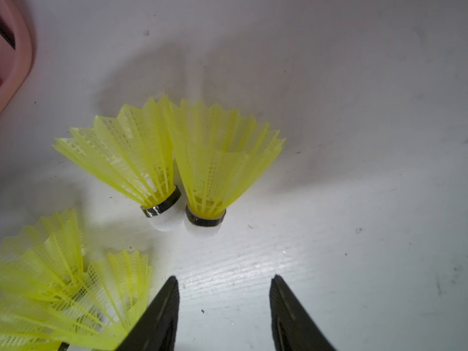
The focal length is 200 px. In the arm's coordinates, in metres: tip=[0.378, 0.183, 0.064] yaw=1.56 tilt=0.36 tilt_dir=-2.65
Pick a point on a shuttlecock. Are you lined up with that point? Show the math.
Shuttlecock: pixel (123, 150)
Spot straight below the gripper: (234, 236)
Offset right in the picture: about -0.059 m
Offset up in the picture: about 0.059 m
Picture right, in the arm's axes = (cos(yaw), sin(yaw)) = (cos(1.56), sin(1.56)) = (0.011, 1.000)
Picture up, in the arm's axes = (-sin(yaw), cos(yaw)) = (-1.000, 0.011)
Move = offset right * picture right + offset up * picture up = -0.059 * (0.011, 1.000) + 0.059 * (-1.000, 0.011) = (-0.060, -0.058) m
Target = tip + move = (0.378, 0.183) + (-0.060, -0.058) = (0.318, 0.125) m
Length of the move = sqrt((-0.060)^2 + (-0.058)^2) = 0.083 m
Lined up (within 0.02 m)? 0.083 >= 0.02, so no
